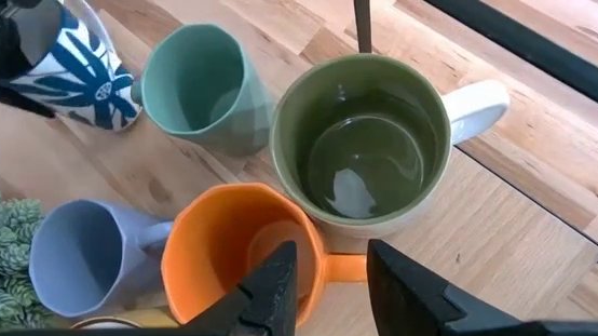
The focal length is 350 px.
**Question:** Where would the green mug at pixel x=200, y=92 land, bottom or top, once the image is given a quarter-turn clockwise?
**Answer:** top

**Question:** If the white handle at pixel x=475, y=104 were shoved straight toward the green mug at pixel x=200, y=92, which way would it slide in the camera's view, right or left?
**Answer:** left

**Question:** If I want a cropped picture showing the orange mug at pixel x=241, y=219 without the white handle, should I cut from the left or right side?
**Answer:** right

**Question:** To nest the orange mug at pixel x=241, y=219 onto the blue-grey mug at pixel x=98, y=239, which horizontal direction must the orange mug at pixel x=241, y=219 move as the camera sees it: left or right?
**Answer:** left

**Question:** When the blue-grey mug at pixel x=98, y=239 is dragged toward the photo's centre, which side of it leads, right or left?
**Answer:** right

